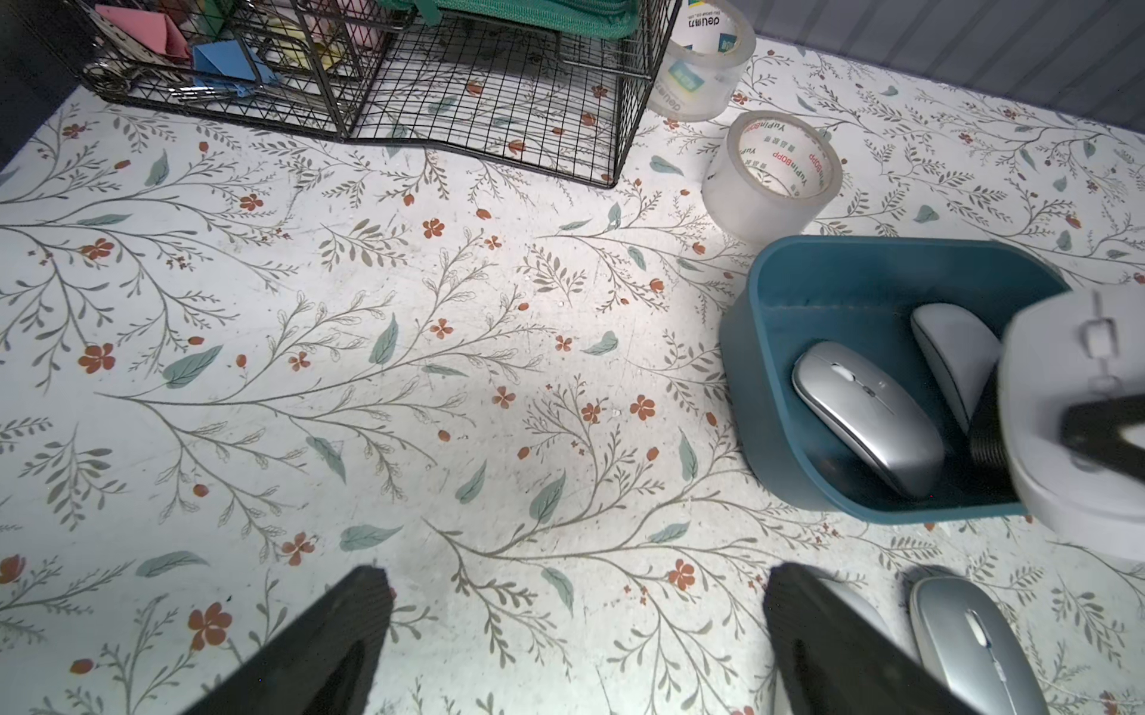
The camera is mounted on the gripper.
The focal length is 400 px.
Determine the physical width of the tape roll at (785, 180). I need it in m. about 0.088 metres
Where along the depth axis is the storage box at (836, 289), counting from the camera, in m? about 0.303 metres
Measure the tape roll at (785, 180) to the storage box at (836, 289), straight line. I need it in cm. about 11.6 centimetres
